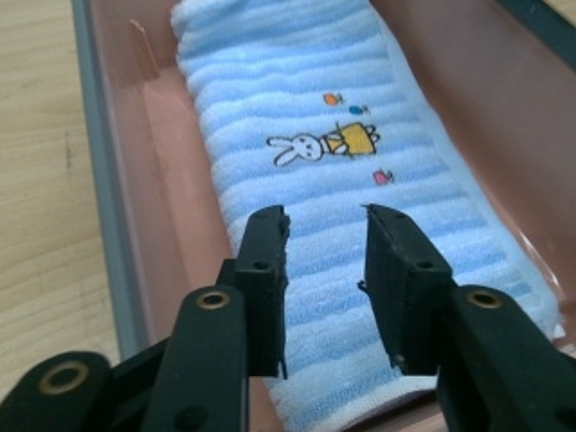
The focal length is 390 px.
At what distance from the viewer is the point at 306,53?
0.790 ft

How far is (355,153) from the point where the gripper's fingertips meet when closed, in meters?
0.107

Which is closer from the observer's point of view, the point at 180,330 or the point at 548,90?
the point at 180,330

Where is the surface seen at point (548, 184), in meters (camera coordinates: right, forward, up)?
(0.126, 0.188, 0.015)

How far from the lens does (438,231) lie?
190 millimetres

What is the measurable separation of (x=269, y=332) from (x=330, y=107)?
170 mm

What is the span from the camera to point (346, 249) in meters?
0.181

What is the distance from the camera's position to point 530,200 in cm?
20.1

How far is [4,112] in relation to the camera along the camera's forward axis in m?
0.247

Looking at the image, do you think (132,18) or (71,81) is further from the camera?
(71,81)

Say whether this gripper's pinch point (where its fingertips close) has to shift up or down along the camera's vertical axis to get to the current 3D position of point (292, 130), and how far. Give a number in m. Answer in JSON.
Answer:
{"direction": "up", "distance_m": 0.053}

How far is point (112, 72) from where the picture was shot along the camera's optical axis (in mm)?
159

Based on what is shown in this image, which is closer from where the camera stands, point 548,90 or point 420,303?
point 420,303

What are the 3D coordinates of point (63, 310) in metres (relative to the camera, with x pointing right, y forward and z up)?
(-0.107, 0.184, -0.045)

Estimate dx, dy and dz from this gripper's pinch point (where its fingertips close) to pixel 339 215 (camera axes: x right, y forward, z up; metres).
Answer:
(0.015, 0.077, 0.007)

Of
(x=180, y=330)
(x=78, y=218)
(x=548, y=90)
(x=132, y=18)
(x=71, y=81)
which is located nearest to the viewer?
(x=180, y=330)

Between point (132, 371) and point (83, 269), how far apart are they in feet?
0.496

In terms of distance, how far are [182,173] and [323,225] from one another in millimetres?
90

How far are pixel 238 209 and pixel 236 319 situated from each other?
12.5 cm

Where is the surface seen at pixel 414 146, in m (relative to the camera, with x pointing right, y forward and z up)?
(0.069, 0.214, 0.038)

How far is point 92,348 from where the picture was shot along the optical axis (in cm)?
17.5

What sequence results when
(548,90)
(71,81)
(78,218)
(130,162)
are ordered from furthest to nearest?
(71,81) → (78,218) → (548,90) → (130,162)

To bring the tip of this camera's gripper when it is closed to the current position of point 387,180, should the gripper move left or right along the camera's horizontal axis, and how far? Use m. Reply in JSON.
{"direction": "right", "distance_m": 0.042}

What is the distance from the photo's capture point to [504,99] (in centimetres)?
19.8

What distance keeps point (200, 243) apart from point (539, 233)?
0.175m

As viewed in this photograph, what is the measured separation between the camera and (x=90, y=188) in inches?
8.62
